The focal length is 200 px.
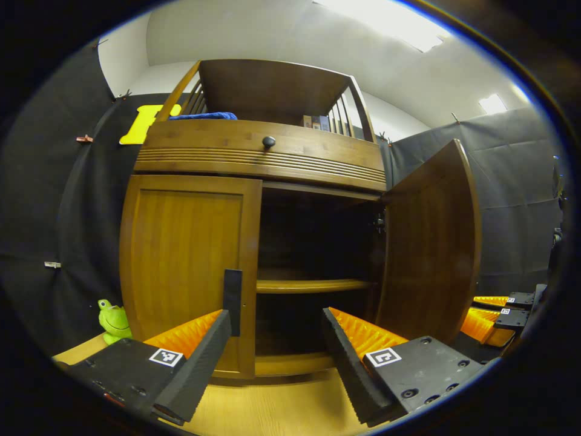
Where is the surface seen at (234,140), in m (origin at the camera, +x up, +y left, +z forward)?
(0.181, 0.112, 0.357)

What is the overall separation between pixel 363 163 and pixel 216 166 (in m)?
0.32

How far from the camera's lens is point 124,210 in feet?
0.90

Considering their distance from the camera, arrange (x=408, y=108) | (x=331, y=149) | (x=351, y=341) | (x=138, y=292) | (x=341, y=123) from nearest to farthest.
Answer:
(x=351, y=341)
(x=138, y=292)
(x=331, y=149)
(x=341, y=123)
(x=408, y=108)

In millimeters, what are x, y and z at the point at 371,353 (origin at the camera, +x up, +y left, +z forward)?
(-76, -43, 68)

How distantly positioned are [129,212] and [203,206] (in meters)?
0.16

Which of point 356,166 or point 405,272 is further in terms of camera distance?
point 356,166

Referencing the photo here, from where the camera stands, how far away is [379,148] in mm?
432

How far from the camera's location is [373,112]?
164.8cm

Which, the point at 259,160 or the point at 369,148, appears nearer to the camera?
the point at 259,160

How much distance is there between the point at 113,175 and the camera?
0.58 m

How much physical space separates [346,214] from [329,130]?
404mm

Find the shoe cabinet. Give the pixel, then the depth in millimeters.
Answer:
(258,151), 364 millimeters

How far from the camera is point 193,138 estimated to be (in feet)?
1.11

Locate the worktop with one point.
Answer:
[276, 411]

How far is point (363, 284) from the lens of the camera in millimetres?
371

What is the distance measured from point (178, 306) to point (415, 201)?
1.623ft

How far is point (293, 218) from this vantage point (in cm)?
71.0

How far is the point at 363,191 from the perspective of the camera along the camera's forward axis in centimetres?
40.9
